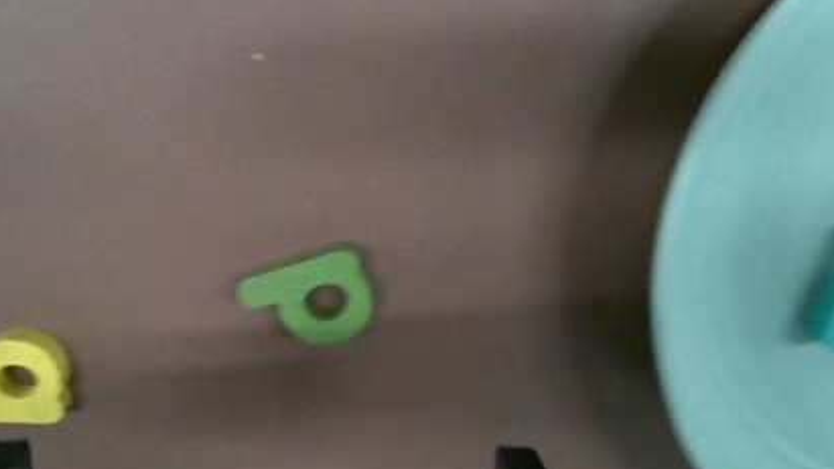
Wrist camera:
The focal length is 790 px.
The lateral move that lines the hand up with the green plate at pixel (802,358) is 14.0 centimetres right.
Along the tool axis, the green plate at pixel (802,358) sits beyond the tool tip by 4.4 centimetres.
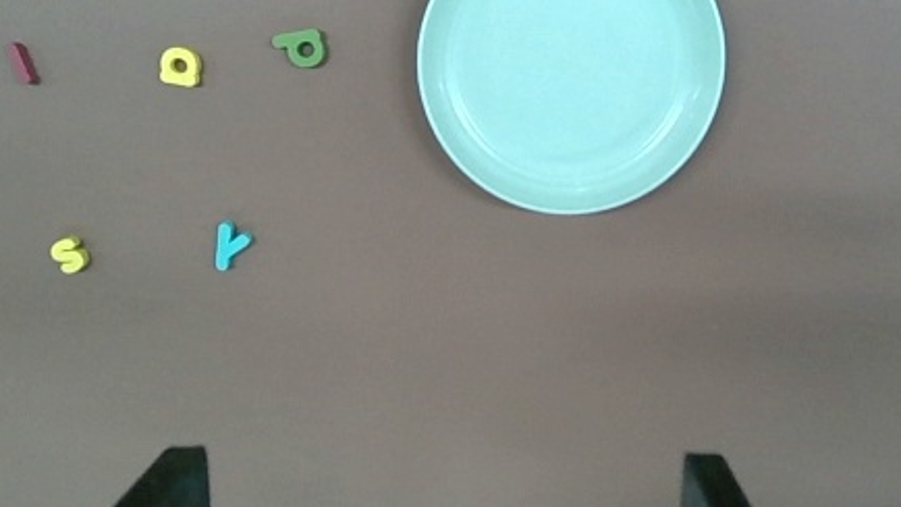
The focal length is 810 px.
The lateral move that lines the hand up with the green plate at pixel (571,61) is 5.9 centimetres right.
Along the tool axis, the green plate sits beyond the tool tip by 38.9 centimetres.
